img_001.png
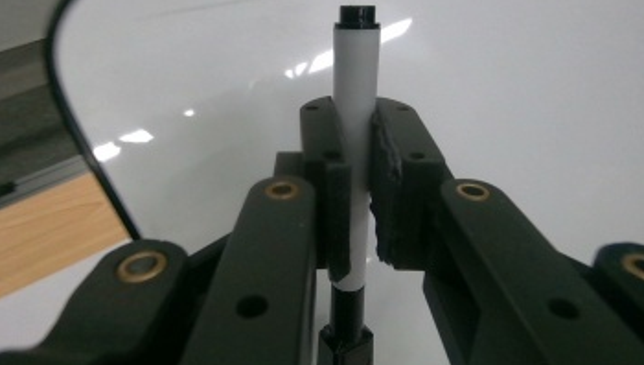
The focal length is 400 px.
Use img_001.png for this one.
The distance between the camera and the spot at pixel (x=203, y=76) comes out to 13.4 cm.
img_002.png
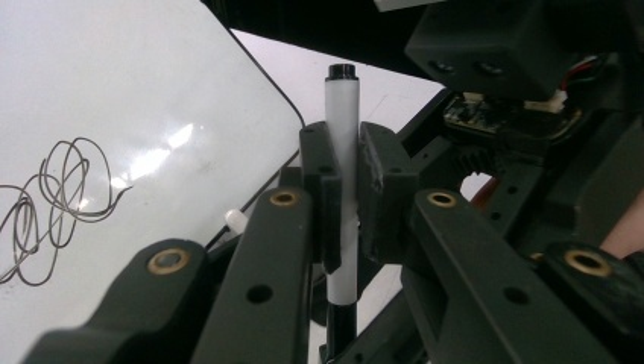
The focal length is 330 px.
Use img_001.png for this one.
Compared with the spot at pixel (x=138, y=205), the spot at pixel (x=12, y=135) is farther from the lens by 100.3 cm.
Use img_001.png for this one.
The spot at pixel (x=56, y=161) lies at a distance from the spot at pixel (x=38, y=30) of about 40.0 cm.
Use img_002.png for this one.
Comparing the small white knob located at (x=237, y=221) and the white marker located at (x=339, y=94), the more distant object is the small white knob.
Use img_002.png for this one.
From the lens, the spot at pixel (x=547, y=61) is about 10.3 cm away.
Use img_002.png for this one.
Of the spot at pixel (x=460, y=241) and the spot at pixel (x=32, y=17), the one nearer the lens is the spot at pixel (x=460, y=241).
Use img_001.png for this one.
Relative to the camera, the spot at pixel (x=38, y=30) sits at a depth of 116.3 cm.
